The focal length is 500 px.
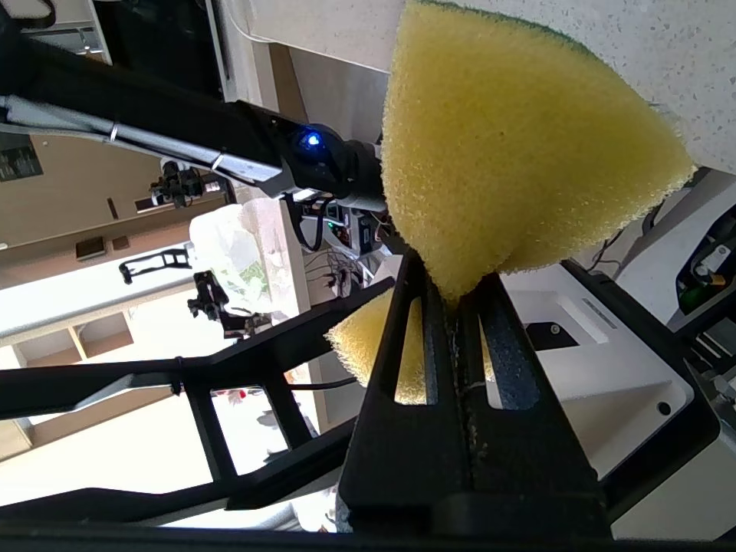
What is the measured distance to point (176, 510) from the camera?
220mm

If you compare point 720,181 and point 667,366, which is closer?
point 667,366

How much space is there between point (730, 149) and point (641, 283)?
2.964ft

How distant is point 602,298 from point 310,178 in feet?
1.085

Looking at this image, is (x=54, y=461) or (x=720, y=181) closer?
(x=720, y=181)

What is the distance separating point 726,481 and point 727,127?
10.19 inches

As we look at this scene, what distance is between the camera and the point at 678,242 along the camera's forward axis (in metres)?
0.983

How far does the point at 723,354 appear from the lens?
2.642 feet

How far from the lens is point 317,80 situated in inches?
127.62

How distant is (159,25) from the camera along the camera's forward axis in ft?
4.236

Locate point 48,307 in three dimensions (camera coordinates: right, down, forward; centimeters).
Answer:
(-194.9, 19.1, 313.0)

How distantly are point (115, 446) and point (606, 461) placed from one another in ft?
12.674

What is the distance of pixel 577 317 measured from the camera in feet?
1.394

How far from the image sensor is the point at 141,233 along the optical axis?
130.59 inches

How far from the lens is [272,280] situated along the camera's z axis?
1733mm

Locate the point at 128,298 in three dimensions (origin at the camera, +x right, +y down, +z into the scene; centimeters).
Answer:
(-157.2, 15.0, 335.0)

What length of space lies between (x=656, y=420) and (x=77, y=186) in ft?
10.936

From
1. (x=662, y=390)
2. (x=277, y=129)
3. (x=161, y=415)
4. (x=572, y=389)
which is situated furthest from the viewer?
(x=161, y=415)

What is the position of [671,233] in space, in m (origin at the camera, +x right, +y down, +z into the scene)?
(0.634, -0.089, 0.989)

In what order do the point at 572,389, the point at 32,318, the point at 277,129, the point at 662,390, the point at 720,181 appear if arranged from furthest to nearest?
1. the point at 32,318
2. the point at 720,181
3. the point at 277,129
4. the point at 662,390
5. the point at 572,389

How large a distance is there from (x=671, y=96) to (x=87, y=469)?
401.2 cm

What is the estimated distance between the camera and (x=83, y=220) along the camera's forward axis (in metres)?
3.114

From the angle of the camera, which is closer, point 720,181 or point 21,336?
point 720,181
